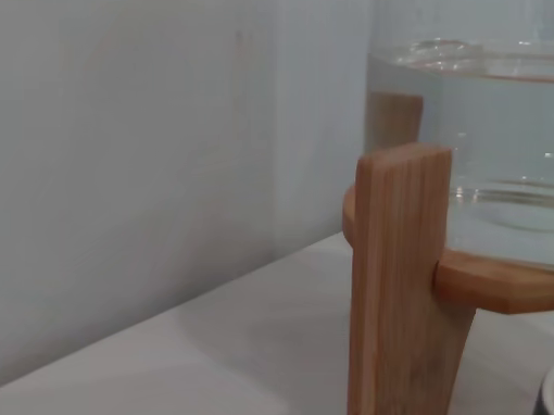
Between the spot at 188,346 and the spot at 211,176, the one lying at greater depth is the spot at 211,176.
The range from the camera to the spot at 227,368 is 35.2 centimeters.
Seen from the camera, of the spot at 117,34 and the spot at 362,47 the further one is the spot at 362,47.
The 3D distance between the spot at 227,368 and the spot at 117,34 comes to 18.7 centimeters.
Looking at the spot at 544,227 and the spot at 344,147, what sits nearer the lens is the spot at 544,227.
